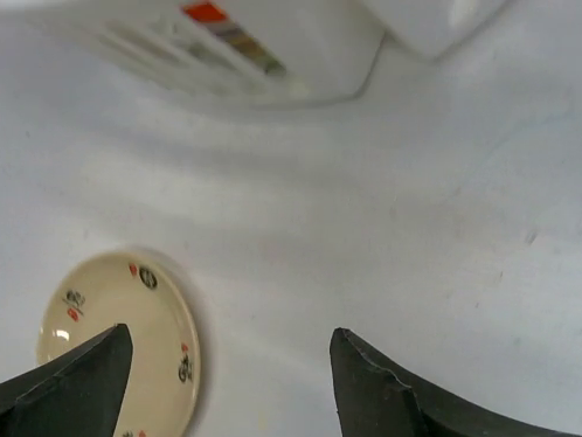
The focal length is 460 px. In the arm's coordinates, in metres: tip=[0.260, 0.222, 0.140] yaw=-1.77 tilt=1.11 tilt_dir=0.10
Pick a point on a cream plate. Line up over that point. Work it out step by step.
Cream plate: pixel (112, 289)
Going straight down, the gripper lands at: (345, 344)
Gap right in the image ≈ -0.171 m
Gap up in the image ≈ 0.040 m
Image right, in the arm's axes = (cos(yaw), sin(yaw)) = (cos(-1.77), sin(-1.77)) = (-0.198, -0.980)
Image up, in the arm's axes = (-sin(yaw), cos(yaw)) = (0.980, -0.198)
Move = gap right × image right + gap up × image up = -0.171 × (-0.198, -0.980) + 0.040 × (0.980, -0.198) = (0.073, 0.160) m
New position = tip + move = (0.260, 0.222) + (0.073, 0.160) = (0.333, 0.382) m
Distance to move = √(0.073² + 0.160²) = 0.176 m
Already lined up (within 0.02 m)? 0.176 ≥ 0.02, so no
